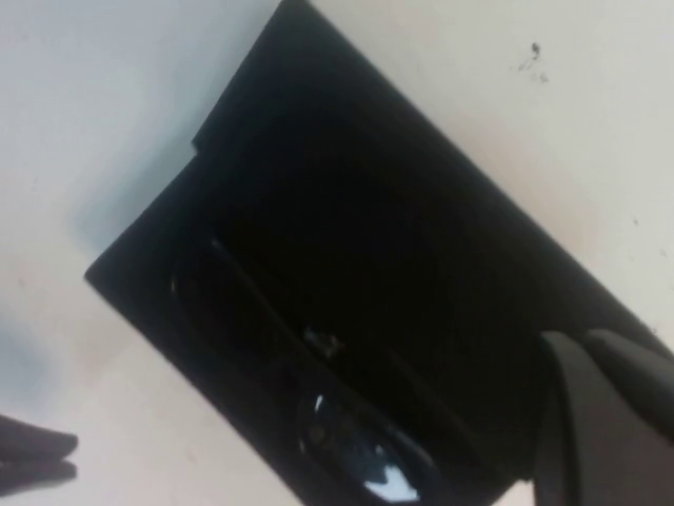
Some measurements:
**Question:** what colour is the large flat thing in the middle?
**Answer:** it's black.

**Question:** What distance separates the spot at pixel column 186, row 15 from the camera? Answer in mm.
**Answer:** Judging by eye, the spot at pixel column 186, row 15 is 272 mm from the camera.

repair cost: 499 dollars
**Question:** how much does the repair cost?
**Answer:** 499 dollars

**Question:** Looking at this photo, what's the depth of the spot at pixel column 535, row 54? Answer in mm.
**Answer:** The spot at pixel column 535, row 54 has a depth from the camera of 253 mm.

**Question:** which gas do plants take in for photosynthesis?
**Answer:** carbon dioxide

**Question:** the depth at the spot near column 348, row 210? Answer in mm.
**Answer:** From the lens, the spot near column 348, row 210 is about 247 mm away.

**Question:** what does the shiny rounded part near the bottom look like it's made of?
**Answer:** it looks like smooth, glossy plastic.

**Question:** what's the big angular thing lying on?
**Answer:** a pale, slightly marked surface

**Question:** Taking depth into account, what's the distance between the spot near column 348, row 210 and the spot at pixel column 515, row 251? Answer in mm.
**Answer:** Going straight from the spot near column 348, row 210 to the spot at pixel column 515, row 251 covers 65 mm.

